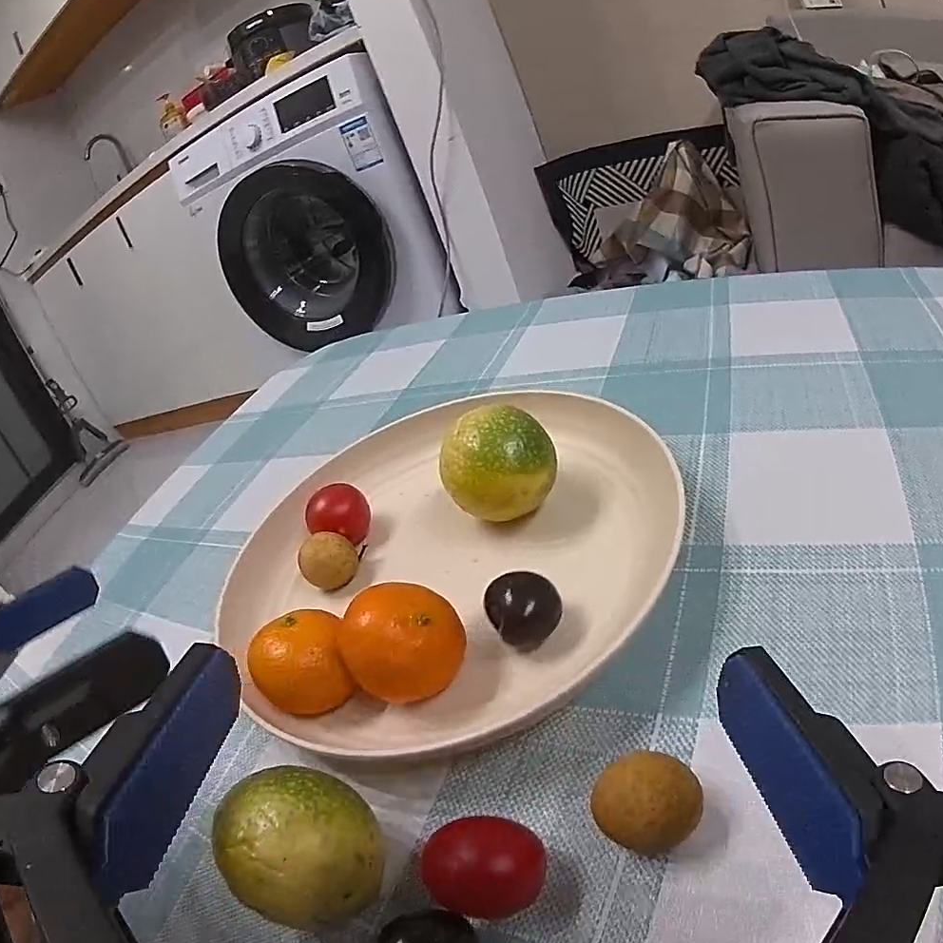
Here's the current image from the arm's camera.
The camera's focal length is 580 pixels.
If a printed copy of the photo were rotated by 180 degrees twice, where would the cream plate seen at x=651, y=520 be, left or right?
right
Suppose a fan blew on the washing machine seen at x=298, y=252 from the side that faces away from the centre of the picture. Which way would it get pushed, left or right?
right
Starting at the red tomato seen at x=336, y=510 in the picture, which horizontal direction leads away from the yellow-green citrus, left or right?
left
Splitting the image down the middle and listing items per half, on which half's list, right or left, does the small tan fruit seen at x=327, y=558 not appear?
right
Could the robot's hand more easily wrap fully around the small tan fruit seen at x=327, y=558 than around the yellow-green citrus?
yes
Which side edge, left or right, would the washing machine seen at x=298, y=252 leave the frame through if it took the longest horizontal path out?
right
